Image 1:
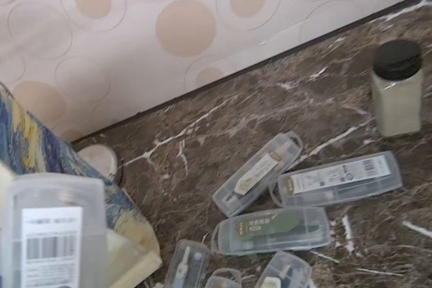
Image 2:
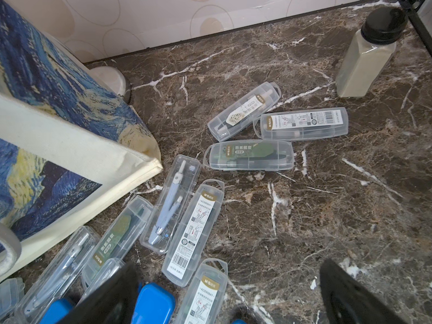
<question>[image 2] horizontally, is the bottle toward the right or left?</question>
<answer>right</answer>
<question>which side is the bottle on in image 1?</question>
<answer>right</answer>
